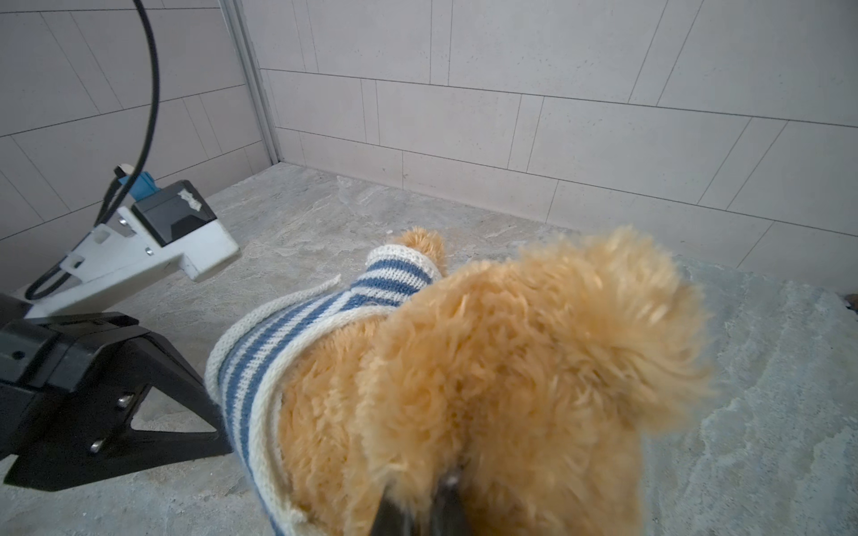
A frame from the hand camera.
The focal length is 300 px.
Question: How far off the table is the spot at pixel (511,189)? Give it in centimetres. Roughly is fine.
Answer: Roughly 4 centimetres

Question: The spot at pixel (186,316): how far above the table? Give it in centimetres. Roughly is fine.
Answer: Roughly 0 centimetres

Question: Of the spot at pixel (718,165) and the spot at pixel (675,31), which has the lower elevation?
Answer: The spot at pixel (718,165)

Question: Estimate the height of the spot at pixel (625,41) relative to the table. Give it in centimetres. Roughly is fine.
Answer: Roughly 26 centimetres

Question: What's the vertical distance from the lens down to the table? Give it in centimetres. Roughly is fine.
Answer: Roughly 31 centimetres

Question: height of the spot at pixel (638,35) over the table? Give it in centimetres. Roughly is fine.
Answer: Roughly 27 centimetres

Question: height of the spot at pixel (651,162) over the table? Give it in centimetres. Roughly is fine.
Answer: Roughly 12 centimetres

